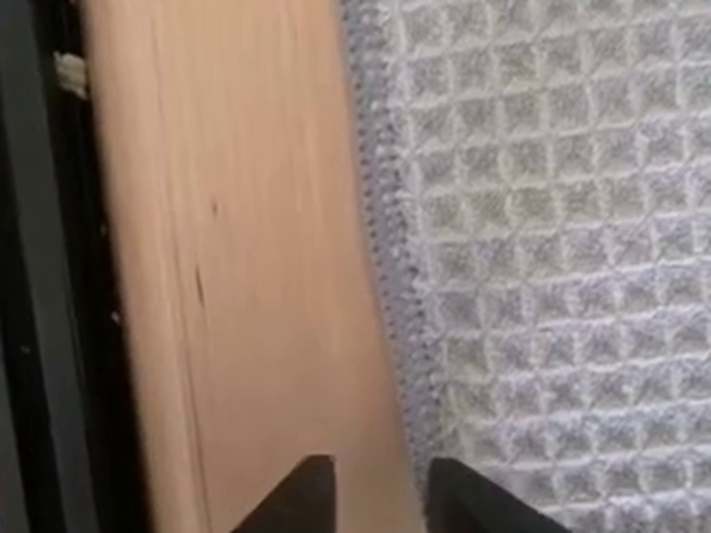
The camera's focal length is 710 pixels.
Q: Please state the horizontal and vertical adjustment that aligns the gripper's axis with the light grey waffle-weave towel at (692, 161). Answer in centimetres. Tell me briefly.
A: Move 4.6 centimetres to the right and 4.7 centimetres up.
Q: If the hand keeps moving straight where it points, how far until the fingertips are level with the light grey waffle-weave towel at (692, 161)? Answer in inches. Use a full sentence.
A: The light grey waffle-weave towel at (692, 161) lies ahead of the gripper tips, along the gripper axis, by 0.7 inches.
